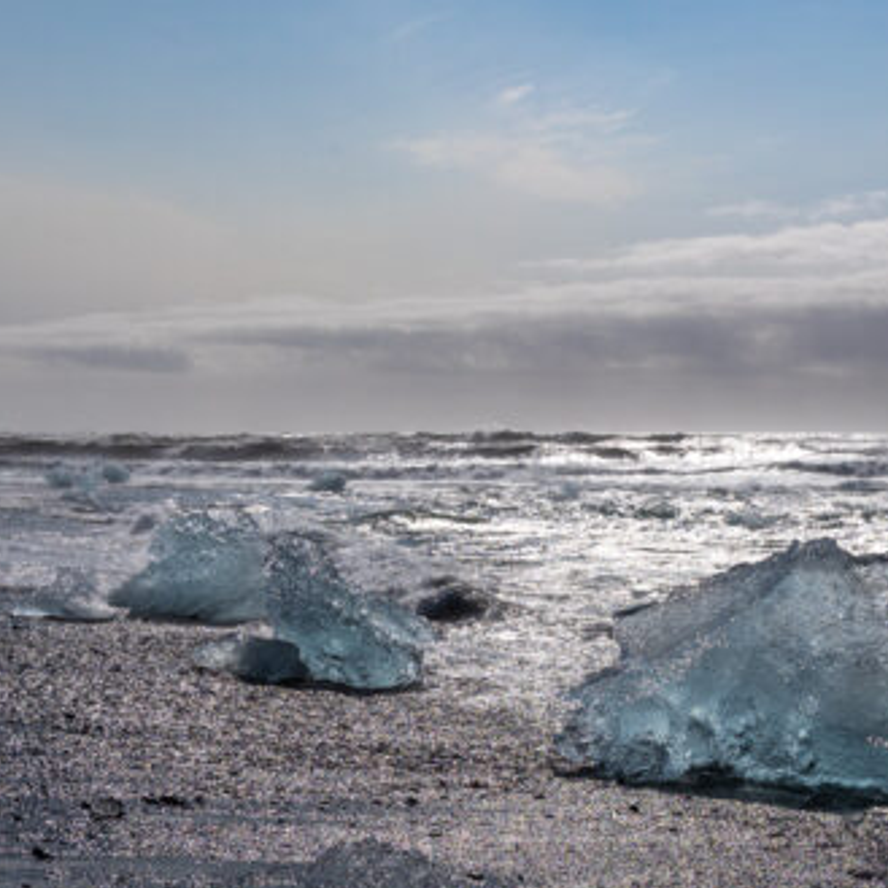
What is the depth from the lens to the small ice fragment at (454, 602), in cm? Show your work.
Edges: (416, 601), (492, 604)
Physical size across the line of sight ≈ 35.7 cm
Size in pixels = √((492 − 416)² + (604 − 601)²) = 76 px
Focal length ≈ 1370 px
Depth = focal length × physical size ÷ size in pixels = 1370 × 35.7 ÷ 76 = 643.5 cm
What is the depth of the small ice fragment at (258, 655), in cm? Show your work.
Edges: (194, 655), (308, 674)
Physical size across the line of sight ≈ 40.3 cm
Size in pixels = √((308 − 194)² + (674 − 655)²) = 116 px
Depth = focal length × physical size ÷ size in pixels = 1370 × 40.3 ÷ 116 = 476.0 cm
